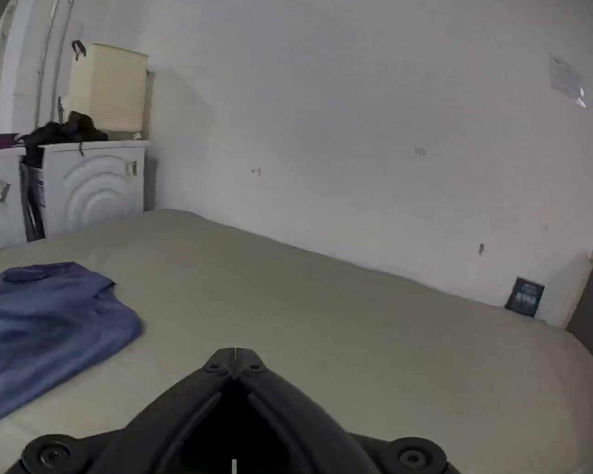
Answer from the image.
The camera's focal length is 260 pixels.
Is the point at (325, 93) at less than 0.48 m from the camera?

Nope.

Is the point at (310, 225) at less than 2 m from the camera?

Yep.

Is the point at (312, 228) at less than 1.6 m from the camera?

Yep.

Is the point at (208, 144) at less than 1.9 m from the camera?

Yep.

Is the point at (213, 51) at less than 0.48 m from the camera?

Nope.

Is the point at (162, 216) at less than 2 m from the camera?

Yep.

